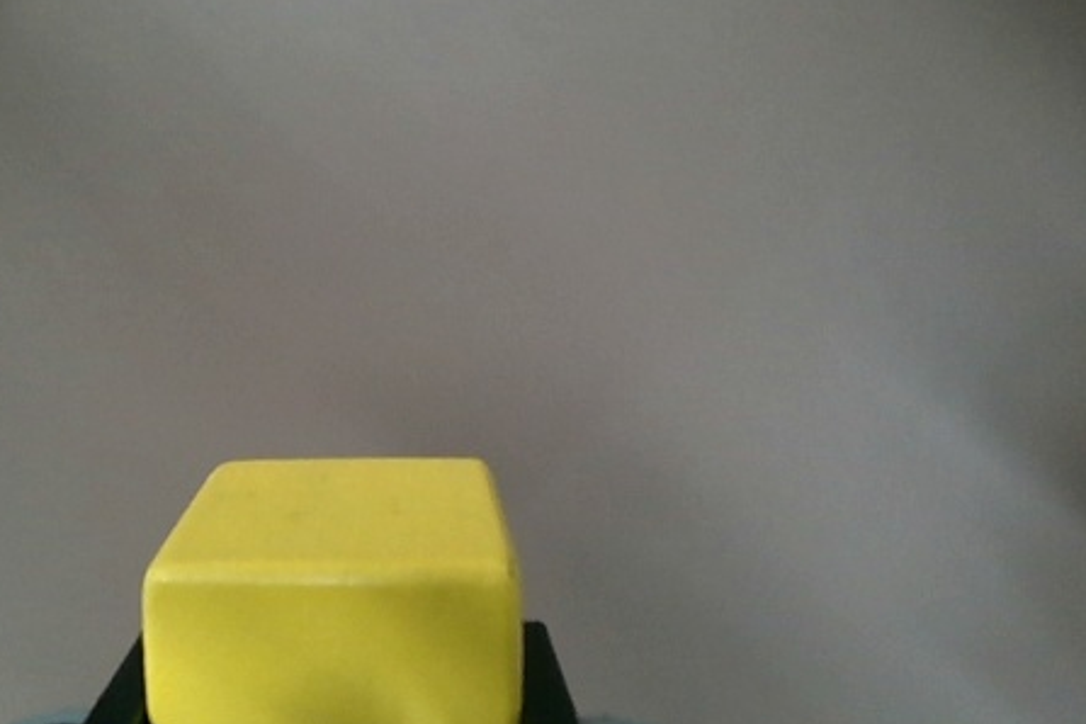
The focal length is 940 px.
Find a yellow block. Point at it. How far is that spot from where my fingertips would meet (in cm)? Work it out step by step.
Where the fingertips would meet: at (354, 671), depth ~ 16.4 cm
Yellow block: at (331, 598), depth ~ 12.0 cm
Ahead = object depth - fingertip depth = 12.0 - 16.4 = -4.4 cm
Right of the fingertips ~ 0.0 cm
Down from the fingertips ~ -2.5 cm
Distance = sqrt(ahead**2 + right**2 + down**2) = sqrt((-4.4)**2 + 0.0**2 + (-2.5)**2) = 5.1 cm
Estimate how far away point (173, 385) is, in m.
0.506
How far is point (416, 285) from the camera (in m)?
0.484
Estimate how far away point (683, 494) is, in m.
0.496
